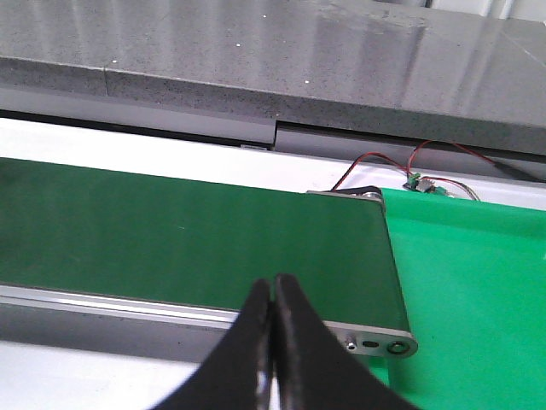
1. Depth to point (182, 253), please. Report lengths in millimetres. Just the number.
341
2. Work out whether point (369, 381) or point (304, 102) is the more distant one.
point (304, 102)
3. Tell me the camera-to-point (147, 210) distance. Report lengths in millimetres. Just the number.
377
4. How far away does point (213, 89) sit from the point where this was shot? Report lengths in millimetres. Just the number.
539
